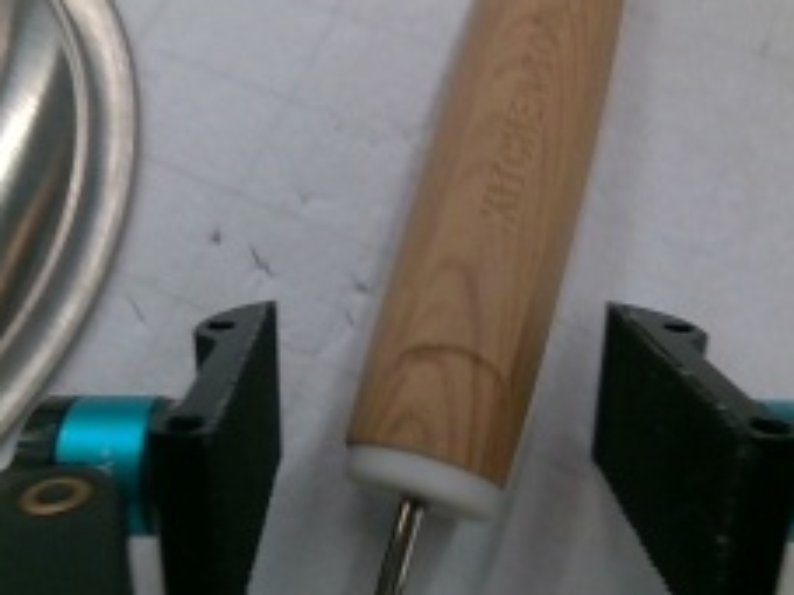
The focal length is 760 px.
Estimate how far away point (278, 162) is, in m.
0.128
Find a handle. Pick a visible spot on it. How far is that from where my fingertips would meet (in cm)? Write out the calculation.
Where the fingertips would meet: pixel (432, 376), depth ≈ 11.4 cm
Handle: pixel (487, 236), depth ≈ 10.0 cm
Ahead = object depth - fingertip depth = 10.0 - 11.4 = -1.4 cm
Right of the fingertips ≈ 0.6 cm
Down from the fingertips ≈ -1.9 cm
Straight-line distance = √(ahead² + right² + down²) = √((-1.4)² + 0.6² + (-1.9)²) = 2.4 cm
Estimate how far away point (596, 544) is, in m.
0.106
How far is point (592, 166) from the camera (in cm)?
12.5
